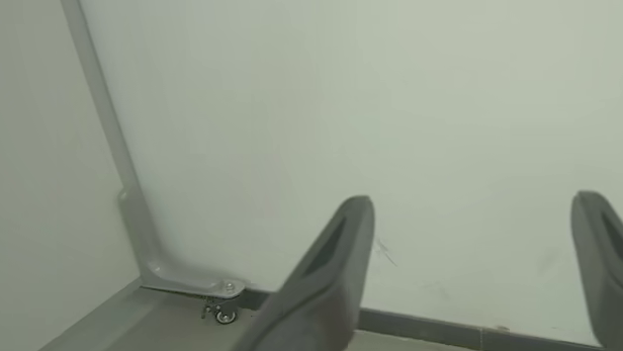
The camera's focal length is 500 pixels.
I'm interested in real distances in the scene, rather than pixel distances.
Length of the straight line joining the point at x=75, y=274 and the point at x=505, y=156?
Looks like 29.4 inches.
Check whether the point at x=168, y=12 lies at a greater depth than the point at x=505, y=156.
yes
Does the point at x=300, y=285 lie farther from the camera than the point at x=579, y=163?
no
